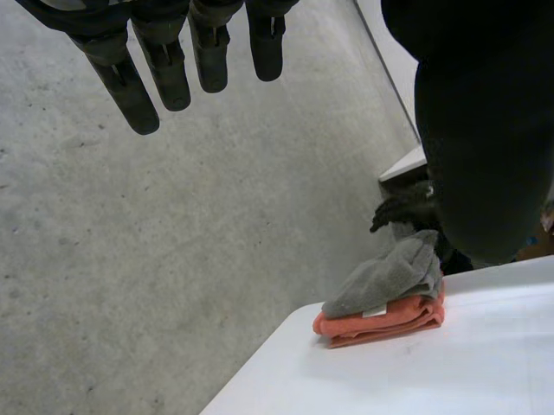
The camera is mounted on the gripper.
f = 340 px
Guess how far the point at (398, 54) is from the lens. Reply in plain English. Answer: It's 238.5 centimeters away.
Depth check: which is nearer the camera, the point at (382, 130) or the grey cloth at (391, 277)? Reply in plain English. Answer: The grey cloth at (391, 277) is nearer the lens.
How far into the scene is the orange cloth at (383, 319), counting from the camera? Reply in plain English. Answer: 55.5 centimeters, roughly.
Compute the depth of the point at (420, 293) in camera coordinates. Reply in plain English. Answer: Close to 53.8 centimeters.
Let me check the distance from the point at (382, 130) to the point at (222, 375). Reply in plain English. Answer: Around 171.6 centimeters, point to point.
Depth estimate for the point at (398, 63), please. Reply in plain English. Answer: The camera is 240.1 centimeters from the point at (398, 63).
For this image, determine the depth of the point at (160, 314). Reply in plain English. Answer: The point at (160, 314) sits about 65.8 centimeters away.
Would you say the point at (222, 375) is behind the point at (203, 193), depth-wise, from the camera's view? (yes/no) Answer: No.
